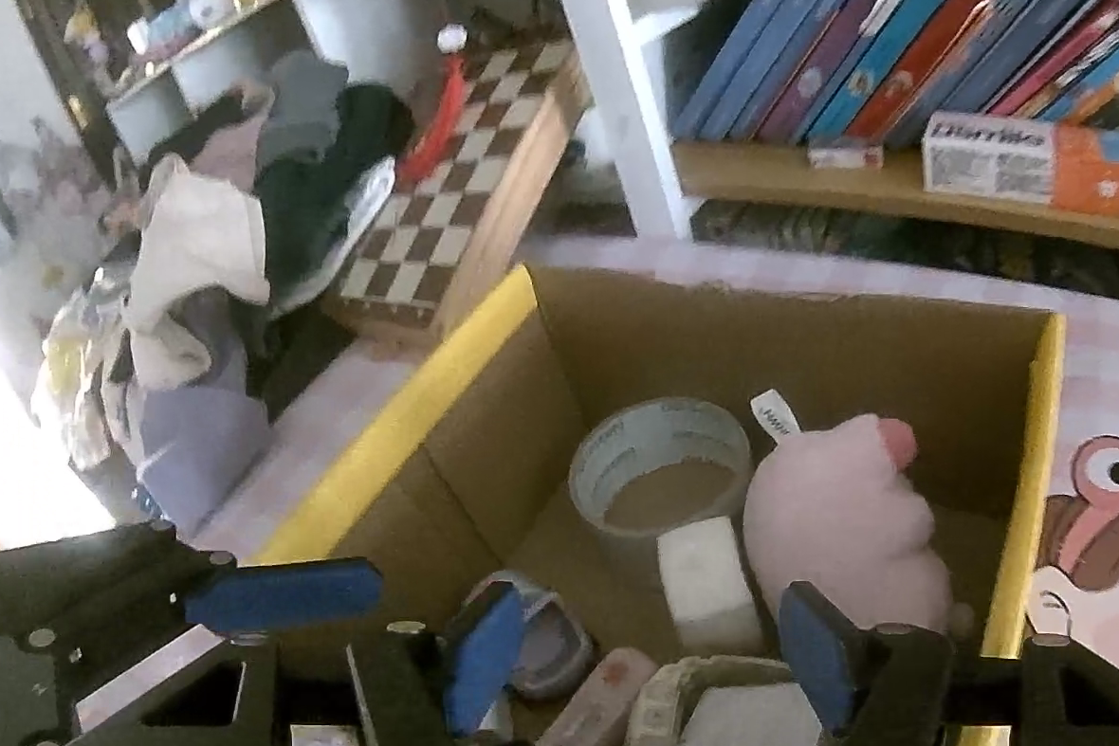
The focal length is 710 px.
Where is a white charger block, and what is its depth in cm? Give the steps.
Location: (709, 599)
Edge pixels: (688, 524), (725, 653)
Span in pixels = sqrt((725 - 688)**2 + (653 - 524)**2) = 134 px
Actual span ~ 5.0 cm
Depth = focal length * actual span / span in pixels = 710 * 5.0 / 134 = 26.5 cm
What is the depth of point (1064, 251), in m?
0.508
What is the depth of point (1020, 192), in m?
0.393
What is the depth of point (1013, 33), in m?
0.366
